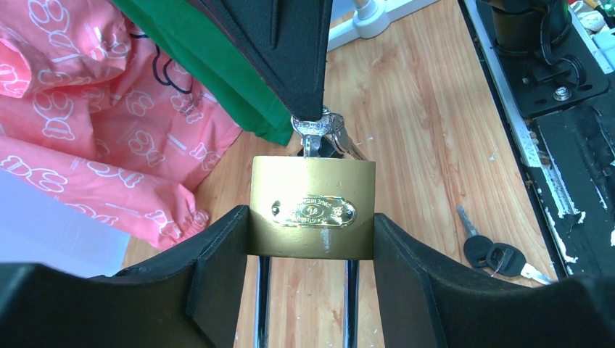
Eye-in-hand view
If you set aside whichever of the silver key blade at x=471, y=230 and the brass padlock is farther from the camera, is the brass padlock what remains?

yes

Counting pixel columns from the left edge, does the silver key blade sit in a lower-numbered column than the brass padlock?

no

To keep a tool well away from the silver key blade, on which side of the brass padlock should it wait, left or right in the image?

left

